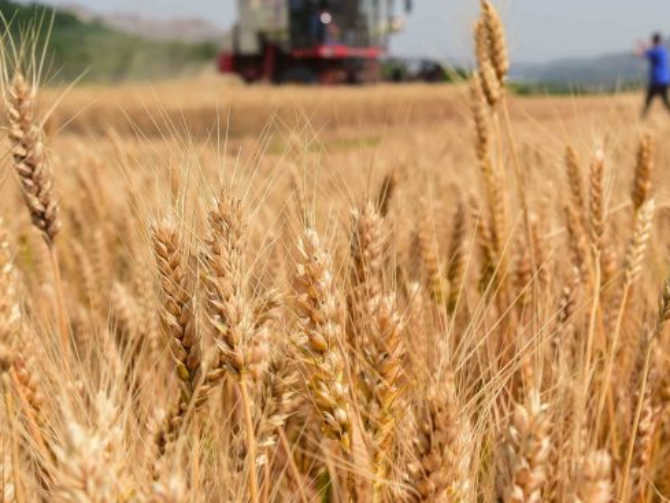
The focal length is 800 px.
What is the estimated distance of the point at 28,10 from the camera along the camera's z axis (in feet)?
5.52

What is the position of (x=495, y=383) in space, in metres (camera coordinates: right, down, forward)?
(0.24, 0.20, 1.20)

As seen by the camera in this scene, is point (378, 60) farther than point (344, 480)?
Yes

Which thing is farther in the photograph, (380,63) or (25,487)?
(380,63)

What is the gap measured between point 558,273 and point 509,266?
26cm

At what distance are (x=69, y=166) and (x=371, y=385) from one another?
3.28 m

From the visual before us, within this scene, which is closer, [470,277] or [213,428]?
[213,428]

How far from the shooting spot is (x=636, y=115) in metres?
3.25

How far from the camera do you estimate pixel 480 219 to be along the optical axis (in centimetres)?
226

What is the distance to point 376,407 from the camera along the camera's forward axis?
1.09 m

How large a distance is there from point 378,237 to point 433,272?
0.83 metres

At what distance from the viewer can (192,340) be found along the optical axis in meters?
1.21

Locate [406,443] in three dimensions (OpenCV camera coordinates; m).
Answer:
(0.10, 0.27, 1.12)

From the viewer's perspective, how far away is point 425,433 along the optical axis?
0.93 metres

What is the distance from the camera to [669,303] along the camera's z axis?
1319 millimetres

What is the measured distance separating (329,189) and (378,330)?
1290 millimetres

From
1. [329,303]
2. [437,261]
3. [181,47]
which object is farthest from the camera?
[181,47]

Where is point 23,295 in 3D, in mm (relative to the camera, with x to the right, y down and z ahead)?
(-609, 90, 1722)

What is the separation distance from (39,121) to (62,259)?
1787 mm

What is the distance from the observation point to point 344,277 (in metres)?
1.32

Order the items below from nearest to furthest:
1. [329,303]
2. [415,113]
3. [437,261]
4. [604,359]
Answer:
1. [329,303]
2. [604,359]
3. [437,261]
4. [415,113]

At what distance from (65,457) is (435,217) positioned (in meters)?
1.77

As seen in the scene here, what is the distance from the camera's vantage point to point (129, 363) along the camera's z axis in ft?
6.57
